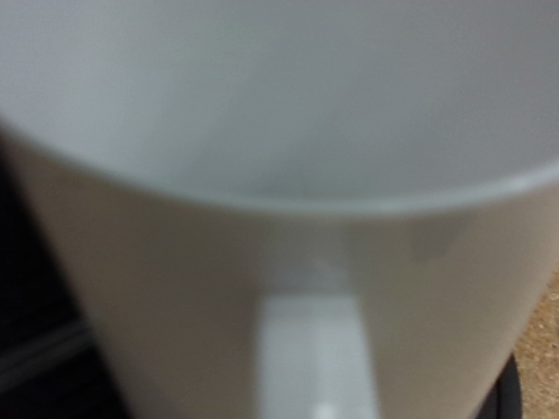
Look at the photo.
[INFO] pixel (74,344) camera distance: 12 centimetres
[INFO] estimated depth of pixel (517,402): 12 centimetres
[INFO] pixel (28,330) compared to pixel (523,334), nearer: pixel (28,330)
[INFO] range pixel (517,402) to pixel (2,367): 11 centimetres
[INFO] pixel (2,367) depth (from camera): 12 centimetres
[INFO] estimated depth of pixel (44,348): 12 centimetres
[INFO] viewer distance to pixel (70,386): 12 centimetres
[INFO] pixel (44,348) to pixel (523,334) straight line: 13 centimetres
